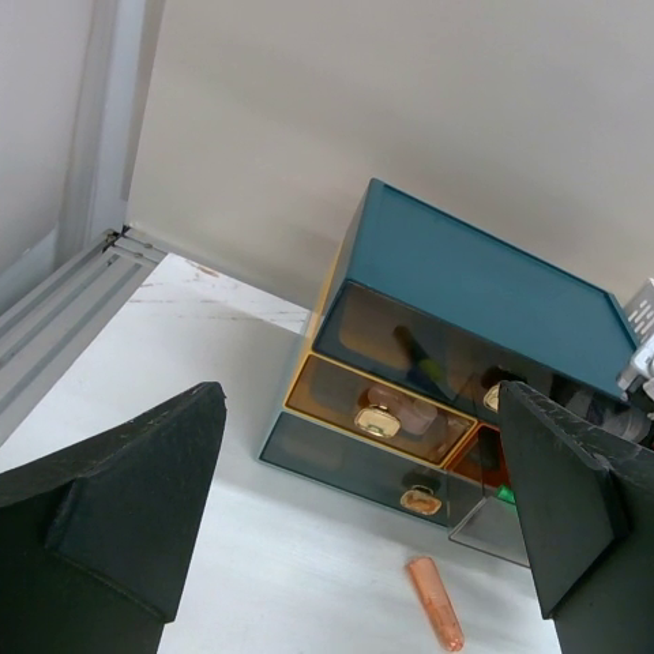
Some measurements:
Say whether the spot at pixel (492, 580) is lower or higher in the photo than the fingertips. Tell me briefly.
The spot at pixel (492, 580) is lower in the photo.
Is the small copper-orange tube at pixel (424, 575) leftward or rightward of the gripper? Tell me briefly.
Right, as far as I can tell.
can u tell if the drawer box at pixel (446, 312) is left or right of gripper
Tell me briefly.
It's right for the drawer box at pixel (446, 312).
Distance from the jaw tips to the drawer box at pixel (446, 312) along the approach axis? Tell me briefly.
7.9 inches.
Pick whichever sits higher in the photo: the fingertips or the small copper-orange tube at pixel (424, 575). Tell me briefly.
In the photo, the fingertips appear higher than the small copper-orange tube at pixel (424, 575).
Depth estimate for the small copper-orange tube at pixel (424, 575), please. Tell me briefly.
The small copper-orange tube at pixel (424, 575) sits about 19.5 inches away.
